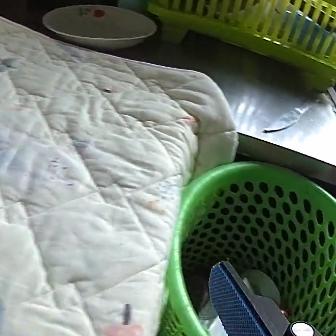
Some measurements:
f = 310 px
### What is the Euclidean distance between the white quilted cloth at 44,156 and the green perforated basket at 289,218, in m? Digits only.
0.331

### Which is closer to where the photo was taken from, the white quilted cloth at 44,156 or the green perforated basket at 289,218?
white quilted cloth

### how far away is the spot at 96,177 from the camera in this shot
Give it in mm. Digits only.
254

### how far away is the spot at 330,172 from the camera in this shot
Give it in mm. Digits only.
388

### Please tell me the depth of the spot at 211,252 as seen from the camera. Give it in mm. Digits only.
468

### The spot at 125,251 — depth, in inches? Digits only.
8.4

